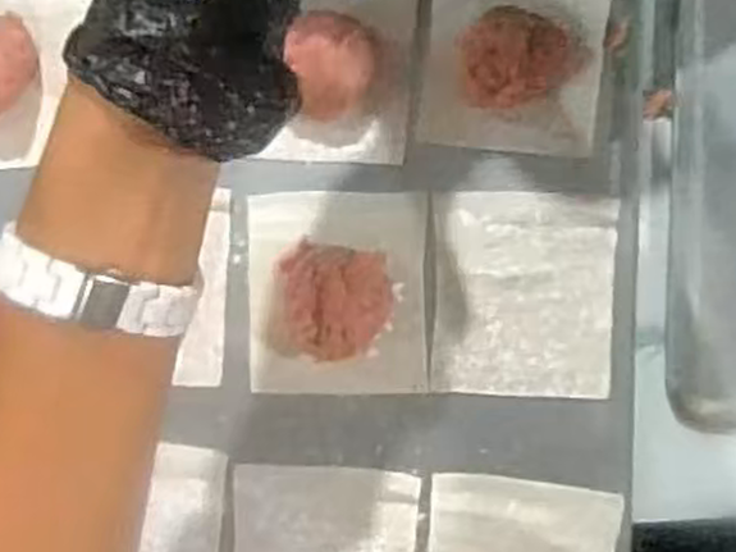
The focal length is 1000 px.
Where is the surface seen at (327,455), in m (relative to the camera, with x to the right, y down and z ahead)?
(-0.017, 0.075, 0.420)

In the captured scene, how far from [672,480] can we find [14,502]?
270 mm

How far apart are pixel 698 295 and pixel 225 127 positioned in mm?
246

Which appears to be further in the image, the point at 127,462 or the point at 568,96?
the point at 568,96

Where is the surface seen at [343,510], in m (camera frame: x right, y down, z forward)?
(-0.010, 0.097, 0.416)

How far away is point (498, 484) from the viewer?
1.362 ft

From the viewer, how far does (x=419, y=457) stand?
0.418 meters

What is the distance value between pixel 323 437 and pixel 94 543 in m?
0.146

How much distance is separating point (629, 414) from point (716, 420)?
0.117ft

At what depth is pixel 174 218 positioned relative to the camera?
0.272 metres

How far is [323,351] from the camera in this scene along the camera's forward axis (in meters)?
0.401

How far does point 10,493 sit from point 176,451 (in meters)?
0.157

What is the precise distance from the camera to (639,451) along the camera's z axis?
41.9 centimetres

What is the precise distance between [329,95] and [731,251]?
18.3 centimetres

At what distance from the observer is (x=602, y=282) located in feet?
1.374

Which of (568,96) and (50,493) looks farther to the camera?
(568,96)

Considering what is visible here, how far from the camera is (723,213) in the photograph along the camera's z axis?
425 millimetres

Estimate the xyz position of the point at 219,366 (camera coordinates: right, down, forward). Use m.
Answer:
(-0.063, 0.039, 0.426)

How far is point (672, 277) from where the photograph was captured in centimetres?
42.3

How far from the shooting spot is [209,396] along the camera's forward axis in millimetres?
422
